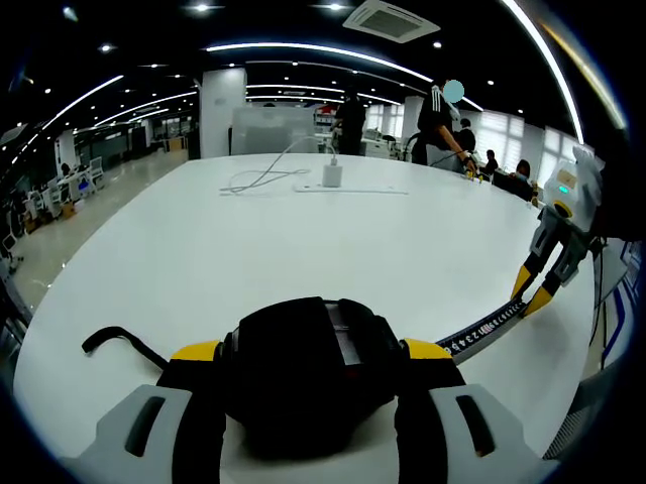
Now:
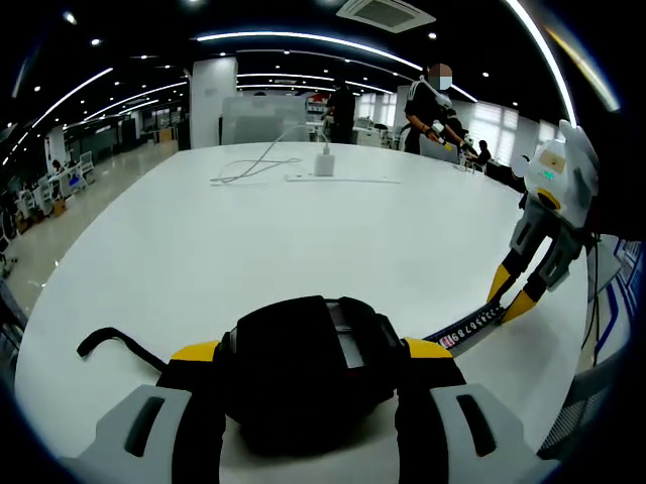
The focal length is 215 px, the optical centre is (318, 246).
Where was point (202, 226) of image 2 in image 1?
[211, 234]
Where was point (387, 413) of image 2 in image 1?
[388, 416]
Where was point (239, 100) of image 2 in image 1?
[249, 111]
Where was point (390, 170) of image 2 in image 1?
[397, 181]
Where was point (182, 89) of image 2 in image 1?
[192, 98]
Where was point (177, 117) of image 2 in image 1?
[187, 126]
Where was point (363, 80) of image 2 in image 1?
[371, 91]
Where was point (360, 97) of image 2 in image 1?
[369, 108]
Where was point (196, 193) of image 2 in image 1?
[205, 201]
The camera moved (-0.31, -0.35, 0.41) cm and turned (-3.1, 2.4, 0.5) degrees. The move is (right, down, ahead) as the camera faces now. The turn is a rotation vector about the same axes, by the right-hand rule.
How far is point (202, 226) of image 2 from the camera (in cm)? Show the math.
Same point in image 1: (211, 234)
Lens distortion: too large to triangulate
Depth by eye ≈ 27.2 cm
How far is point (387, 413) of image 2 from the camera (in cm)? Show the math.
Same point in image 1: (388, 416)
Lens distortion: too large to triangulate
Depth by eye ≈ 10.5 cm
